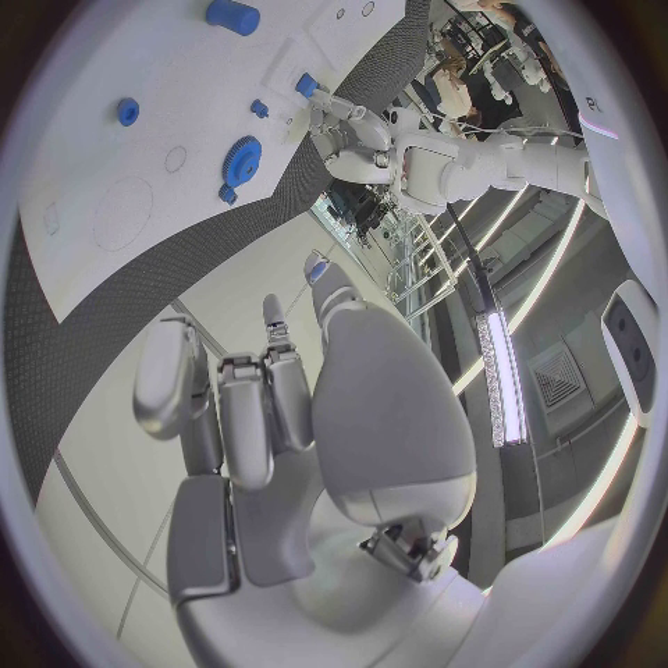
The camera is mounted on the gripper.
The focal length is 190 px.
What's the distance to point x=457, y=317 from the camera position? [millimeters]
2356 mm.

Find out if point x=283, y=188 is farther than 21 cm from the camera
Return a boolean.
True

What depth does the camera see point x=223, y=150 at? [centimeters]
15.9 cm.

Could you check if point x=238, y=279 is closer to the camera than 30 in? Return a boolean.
False

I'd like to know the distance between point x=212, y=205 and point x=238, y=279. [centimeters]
91.5 cm.

